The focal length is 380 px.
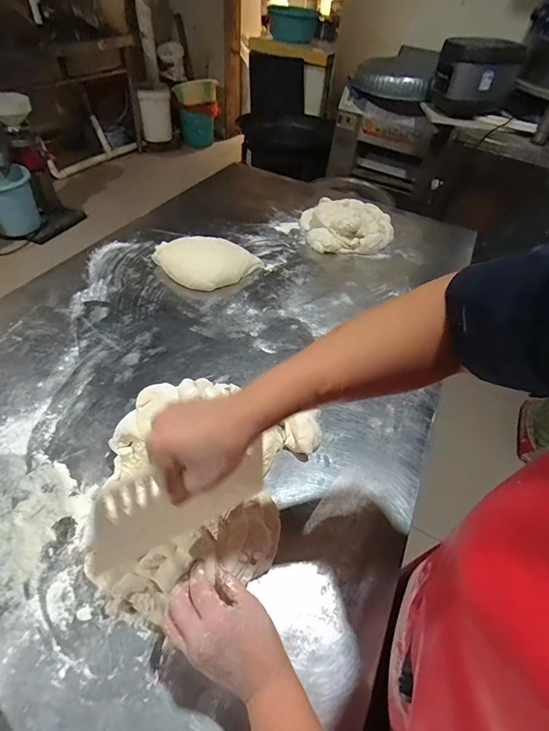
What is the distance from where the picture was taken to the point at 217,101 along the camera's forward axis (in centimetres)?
206.4

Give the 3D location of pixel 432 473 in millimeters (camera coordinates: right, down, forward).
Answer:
(276, 189, 662)

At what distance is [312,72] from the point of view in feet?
5.047

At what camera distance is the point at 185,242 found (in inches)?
30.04

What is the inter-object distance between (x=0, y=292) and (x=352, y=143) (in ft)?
5.353

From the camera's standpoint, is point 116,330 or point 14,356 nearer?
point 14,356

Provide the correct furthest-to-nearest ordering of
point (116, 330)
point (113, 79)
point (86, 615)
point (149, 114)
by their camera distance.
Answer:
1. point (149, 114)
2. point (113, 79)
3. point (116, 330)
4. point (86, 615)

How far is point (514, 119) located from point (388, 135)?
457 mm

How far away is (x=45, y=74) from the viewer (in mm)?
1656

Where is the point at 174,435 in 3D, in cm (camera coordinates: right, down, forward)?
(-7.2, 5.1, 27.4)

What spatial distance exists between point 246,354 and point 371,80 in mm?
1209

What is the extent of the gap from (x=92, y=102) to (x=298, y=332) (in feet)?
6.223

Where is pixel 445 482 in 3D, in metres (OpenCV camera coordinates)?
(0.293, 0.200, 0.653)

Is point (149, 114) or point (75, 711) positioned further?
point (149, 114)

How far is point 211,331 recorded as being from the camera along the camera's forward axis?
2.224ft

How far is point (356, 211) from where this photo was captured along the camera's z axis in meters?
0.865

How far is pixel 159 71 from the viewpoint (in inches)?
74.68

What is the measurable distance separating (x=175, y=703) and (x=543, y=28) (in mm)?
1324

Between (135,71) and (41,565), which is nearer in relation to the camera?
(41,565)

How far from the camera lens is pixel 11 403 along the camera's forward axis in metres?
0.532

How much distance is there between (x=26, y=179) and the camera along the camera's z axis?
5.164 ft

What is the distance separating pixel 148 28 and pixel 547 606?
2.322m

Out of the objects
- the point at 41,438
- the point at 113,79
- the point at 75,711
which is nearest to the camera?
the point at 75,711
